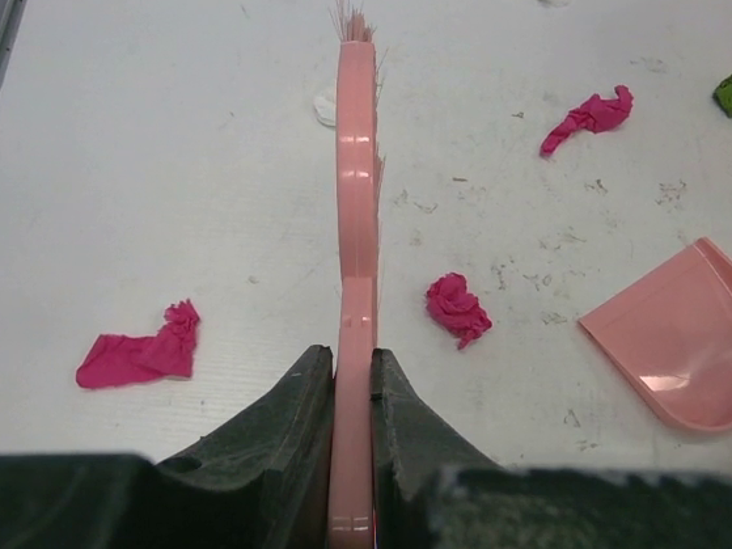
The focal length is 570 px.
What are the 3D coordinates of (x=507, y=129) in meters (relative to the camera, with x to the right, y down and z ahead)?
(0.127, -0.130, 0.511)

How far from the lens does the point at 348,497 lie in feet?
0.332

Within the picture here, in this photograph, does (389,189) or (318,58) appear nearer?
(389,189)

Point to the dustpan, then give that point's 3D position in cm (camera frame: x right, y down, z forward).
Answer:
(692, 340), at (26.4, 5.3, 45.1)

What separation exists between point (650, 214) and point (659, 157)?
0.061 metres

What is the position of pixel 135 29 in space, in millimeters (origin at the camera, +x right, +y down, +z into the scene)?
(-208, -221, 517)

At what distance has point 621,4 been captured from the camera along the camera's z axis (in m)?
0.580

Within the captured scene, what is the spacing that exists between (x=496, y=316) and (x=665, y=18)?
0.381 metres

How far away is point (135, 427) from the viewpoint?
0.393m

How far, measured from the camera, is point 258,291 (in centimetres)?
43.6

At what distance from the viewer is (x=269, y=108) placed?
498mm

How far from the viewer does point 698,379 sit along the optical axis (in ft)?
1.439

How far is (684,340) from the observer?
1.477 ft

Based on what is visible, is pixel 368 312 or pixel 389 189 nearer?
pixel 368 312

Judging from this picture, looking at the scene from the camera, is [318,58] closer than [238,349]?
No

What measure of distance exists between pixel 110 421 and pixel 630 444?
0.378m

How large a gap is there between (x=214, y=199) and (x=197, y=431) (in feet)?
0.600

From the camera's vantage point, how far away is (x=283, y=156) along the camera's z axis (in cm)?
48.2
